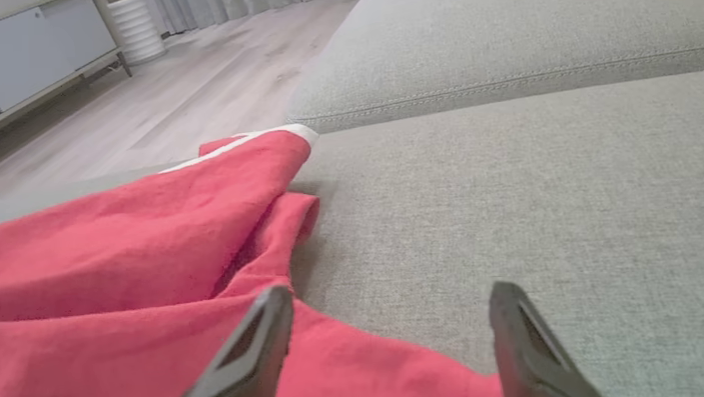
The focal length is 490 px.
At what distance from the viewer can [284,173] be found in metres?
0.248

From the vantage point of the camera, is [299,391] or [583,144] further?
[583,144]

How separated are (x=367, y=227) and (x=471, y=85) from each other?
0.333 m

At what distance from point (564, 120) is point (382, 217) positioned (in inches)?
5.35

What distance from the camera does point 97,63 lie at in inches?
109.96

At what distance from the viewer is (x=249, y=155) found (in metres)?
0.264

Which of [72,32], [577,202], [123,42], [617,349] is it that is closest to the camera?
[617,349]

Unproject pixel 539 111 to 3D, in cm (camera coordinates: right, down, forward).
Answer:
(12.3, -5.6, 32.3)

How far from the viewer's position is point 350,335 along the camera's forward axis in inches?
6.19

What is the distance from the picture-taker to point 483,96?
52.0 cm

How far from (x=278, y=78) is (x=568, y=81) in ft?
5.709

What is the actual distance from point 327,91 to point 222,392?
53.6 cm

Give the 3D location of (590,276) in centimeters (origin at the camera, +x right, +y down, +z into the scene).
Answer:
(8.8, 2.8, 17.4)

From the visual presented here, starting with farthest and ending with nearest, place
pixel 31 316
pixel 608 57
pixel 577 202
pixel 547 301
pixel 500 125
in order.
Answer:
pixel 608 57 → pixel 500 125 → pixel 577 202 → pixel 31 316 → pixel 547 301

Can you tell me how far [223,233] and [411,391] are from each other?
10.8 centimetres

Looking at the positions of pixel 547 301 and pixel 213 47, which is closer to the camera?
pixel 547 301

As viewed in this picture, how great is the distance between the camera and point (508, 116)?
32.6cm

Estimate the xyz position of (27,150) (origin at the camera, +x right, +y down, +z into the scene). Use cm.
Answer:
(-138.7, -19.9, 221.6)

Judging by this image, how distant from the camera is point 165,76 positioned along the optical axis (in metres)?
2.749

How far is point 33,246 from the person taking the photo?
0.225 m

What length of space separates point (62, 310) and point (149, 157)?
160.2 centimetres

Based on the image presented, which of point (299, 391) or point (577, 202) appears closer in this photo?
point (299, 391)

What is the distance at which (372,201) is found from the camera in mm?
260
